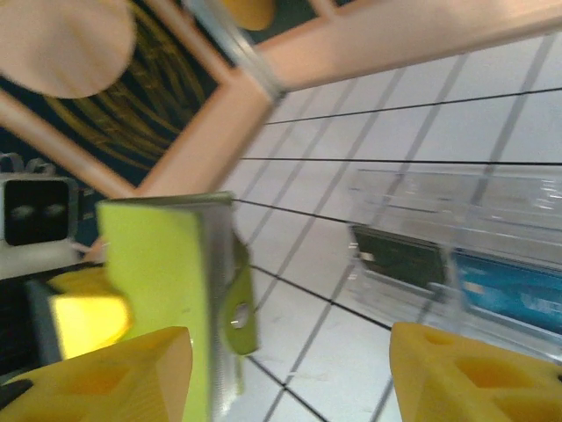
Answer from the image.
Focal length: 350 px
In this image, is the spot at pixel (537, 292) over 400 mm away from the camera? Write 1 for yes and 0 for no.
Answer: 0
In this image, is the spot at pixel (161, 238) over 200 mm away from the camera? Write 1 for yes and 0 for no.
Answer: 0
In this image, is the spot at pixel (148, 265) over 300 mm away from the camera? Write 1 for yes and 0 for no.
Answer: 0
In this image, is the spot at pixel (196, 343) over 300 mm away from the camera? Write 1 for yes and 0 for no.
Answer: 0
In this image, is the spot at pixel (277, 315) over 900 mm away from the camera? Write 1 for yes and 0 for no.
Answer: 0
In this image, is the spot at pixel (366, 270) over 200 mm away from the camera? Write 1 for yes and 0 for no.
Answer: 1
